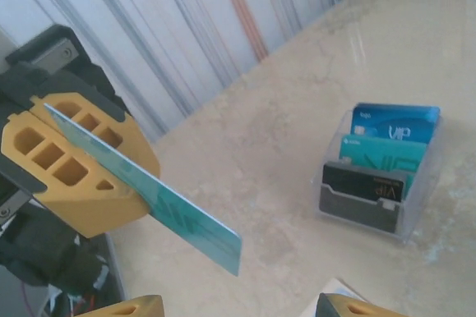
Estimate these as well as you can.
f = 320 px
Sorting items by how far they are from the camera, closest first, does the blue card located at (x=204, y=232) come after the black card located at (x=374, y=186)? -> no
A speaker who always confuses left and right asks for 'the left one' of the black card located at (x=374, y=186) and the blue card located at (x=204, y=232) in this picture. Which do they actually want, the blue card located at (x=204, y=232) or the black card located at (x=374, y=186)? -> the black card
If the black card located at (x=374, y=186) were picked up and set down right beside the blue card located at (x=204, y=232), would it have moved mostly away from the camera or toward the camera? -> toward the camera
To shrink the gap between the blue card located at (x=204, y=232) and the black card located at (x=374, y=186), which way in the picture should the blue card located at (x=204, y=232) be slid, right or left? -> right
